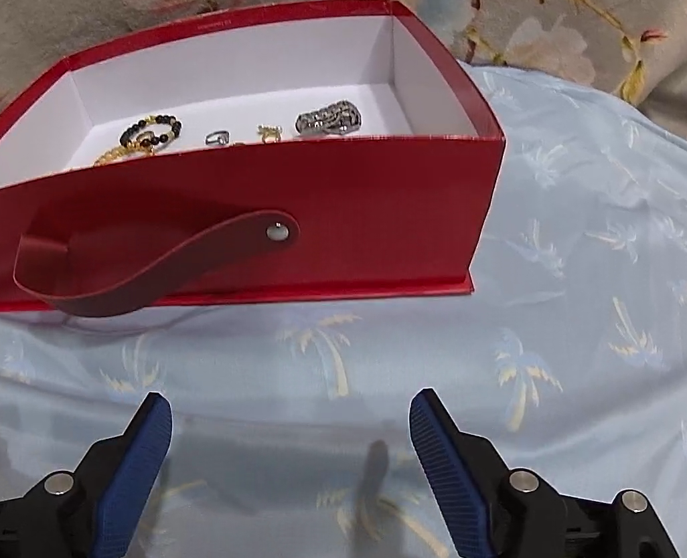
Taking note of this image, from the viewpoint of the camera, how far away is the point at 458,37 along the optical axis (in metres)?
0.398

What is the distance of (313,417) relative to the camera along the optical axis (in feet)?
0.535

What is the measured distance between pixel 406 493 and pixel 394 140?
133mm

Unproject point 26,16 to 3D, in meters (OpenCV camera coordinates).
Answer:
(-0.318, -0.286, 0.273)

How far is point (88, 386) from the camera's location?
16.7 centimetres

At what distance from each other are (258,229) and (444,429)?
0.118m

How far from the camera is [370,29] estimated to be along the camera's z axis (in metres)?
0.327

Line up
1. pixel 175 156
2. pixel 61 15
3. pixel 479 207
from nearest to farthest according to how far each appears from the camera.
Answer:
pixel 175 156 < pixel 479 207 < pixel 61 15

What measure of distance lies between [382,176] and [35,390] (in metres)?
0.193

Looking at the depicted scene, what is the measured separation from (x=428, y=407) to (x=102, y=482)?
0.272 ft

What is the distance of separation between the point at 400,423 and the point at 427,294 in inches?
3.08

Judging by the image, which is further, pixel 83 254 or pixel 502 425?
pixel 83 254

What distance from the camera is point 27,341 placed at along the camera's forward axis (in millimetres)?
181

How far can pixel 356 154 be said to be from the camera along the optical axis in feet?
0.508

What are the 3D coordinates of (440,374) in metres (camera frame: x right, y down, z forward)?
(0.046, 0.043, 0.184)

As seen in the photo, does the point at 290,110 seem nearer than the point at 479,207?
No

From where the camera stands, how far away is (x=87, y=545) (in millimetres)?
53

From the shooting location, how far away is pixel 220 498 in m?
0.137

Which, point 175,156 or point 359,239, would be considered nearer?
point 175,156

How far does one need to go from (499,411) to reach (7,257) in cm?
27.2

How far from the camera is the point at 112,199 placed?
0.161m

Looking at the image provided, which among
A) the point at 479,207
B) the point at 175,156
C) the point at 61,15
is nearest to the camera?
the point at 175,156

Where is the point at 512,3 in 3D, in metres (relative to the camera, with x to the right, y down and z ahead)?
(0.194, -0.299, 0.352)
